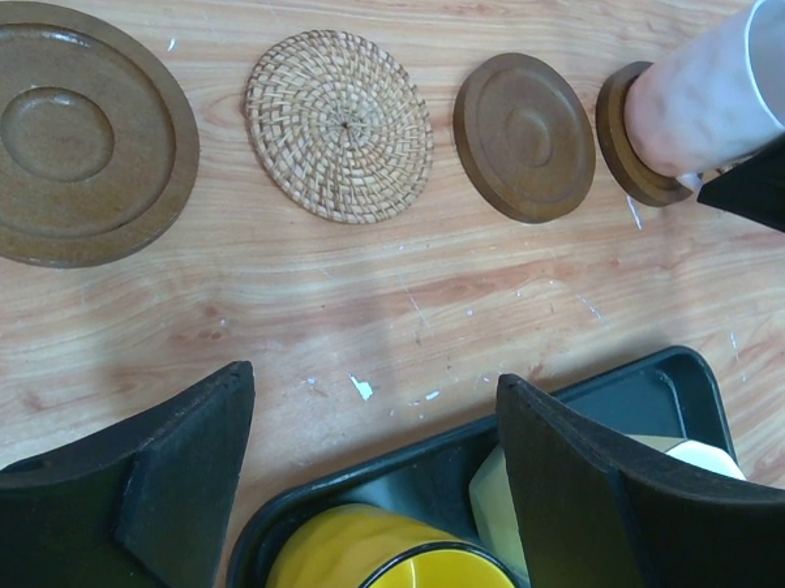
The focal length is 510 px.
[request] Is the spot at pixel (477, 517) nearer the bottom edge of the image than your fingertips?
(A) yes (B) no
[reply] (A)
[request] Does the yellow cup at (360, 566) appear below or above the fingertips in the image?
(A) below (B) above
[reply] (A)
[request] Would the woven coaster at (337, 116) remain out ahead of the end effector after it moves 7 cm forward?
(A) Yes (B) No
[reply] (A)
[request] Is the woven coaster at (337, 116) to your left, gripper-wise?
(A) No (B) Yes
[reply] (B)
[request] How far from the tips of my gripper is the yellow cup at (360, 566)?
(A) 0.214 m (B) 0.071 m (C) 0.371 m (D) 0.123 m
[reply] (B)
